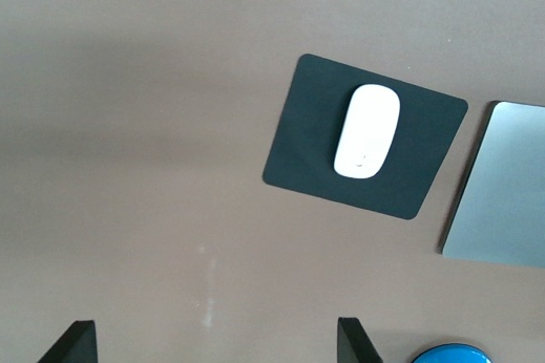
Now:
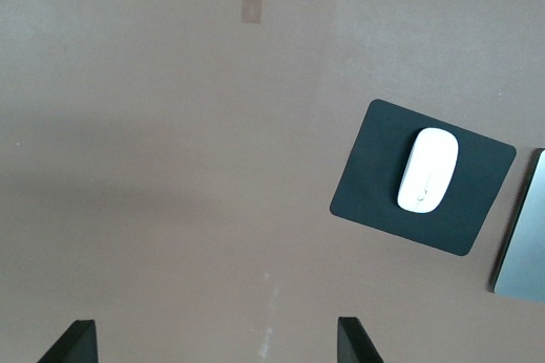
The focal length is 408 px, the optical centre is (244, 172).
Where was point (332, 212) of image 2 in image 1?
[265, 181]
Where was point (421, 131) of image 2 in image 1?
[357, 89]
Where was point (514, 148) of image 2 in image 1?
[465, 102]
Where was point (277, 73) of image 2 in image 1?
[188, 30]
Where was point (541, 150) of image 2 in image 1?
[495, 103]
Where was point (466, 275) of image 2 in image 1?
[413, 238]
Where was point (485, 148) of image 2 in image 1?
[432, 103]
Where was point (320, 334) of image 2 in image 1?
[263, 302]
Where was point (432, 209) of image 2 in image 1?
[373, 173]
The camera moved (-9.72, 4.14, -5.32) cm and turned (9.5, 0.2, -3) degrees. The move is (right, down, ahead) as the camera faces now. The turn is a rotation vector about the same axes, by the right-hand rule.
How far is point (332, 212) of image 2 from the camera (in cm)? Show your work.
In image 1: (265, 181)
Lens distortion: small
Corrected for the turn = (265, 181) rotated by (-9.5, -0.2, 3) degrees = (262, 251)
Parallax in x = 262 - 332 = -70 px
Pixels from centre = 262 - 244 = 18 px
Depth = (focal length * move right - pixels from centre * move ahead) / parallax = (408 * (-9.72) - 18 * (-5.32)) / (-70) = (-3965.76 - (-95.76)) / (-70) = -3870 / (-70) = 55.3 cm
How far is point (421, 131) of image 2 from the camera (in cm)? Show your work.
In image 1: (357, 89)
Lens distortion: small
Corrected for the turn = (357, 89) rotated by (-9.5, -0.2, 3) degrees = (356, 164)
Parallax in x = 356 - 421 = -65 px
Pixels from centre = 356 - 244 = 112 px
Depth = (focal length * move right - pixels from centre * move ahead) / parallax = (408 * (-9.72) - 112 * (-5.32)) / (-65) = (-3965.76 - (-595.84)) / (-65) = -3369.92 / (-65) = 51.8 cm
